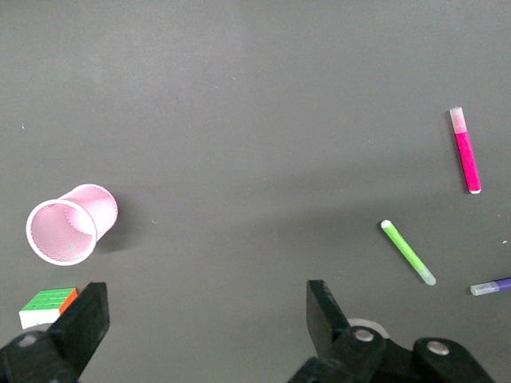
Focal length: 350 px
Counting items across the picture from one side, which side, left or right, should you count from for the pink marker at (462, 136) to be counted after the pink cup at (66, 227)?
left
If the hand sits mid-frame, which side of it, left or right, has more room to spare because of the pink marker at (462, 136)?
left
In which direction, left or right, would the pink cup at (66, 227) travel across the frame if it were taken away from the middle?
left
